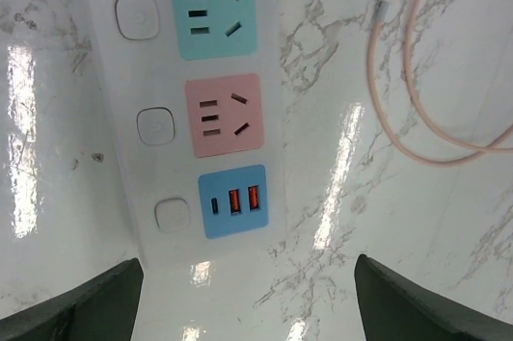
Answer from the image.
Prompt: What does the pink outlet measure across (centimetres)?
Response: 3.3

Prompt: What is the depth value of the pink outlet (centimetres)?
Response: 16.9

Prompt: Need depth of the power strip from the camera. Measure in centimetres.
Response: 15.8

